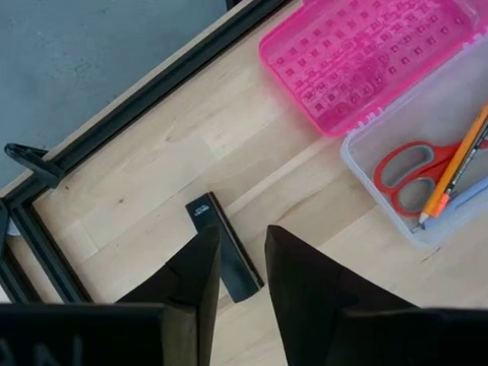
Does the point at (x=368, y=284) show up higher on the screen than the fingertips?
No.
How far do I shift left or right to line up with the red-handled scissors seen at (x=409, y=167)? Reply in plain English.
Roughly 0.20 metres to the right for the red-handled scissors seen at (x=409, y=167).
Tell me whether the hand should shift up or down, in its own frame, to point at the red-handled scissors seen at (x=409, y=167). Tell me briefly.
Shift down.
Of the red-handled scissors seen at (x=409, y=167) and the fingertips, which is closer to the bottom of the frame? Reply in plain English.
The fingertips are closer to the bottom edge than the red-handled scissors seen at (x=409, y=167).
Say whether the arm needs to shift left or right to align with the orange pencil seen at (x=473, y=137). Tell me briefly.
Pretty sure it's right.
